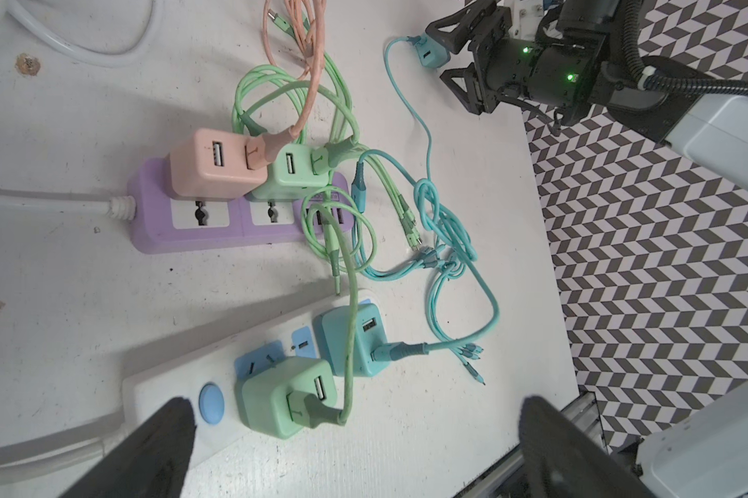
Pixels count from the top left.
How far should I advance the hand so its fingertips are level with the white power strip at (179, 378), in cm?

7.1

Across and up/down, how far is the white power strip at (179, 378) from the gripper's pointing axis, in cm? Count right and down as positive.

-9.1, 6.9

